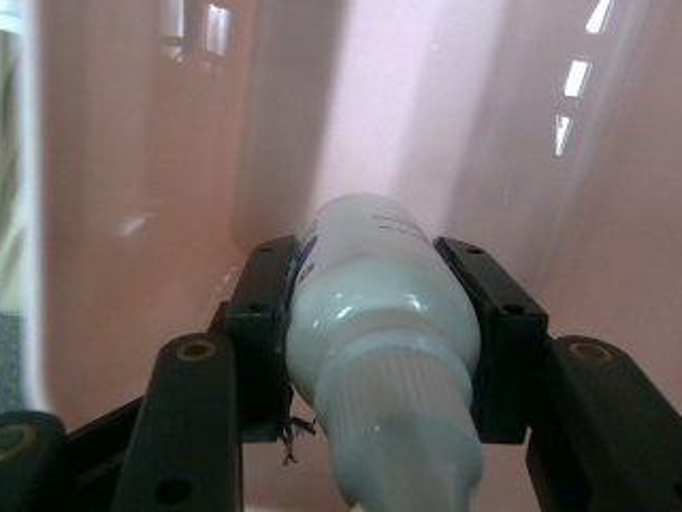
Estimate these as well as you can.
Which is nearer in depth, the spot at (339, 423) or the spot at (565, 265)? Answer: spot at (339, 423)
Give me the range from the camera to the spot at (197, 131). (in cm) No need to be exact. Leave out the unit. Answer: 18
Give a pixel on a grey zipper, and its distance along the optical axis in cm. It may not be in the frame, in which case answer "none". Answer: none
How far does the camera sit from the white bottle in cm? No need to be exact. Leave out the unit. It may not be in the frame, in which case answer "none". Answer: 7
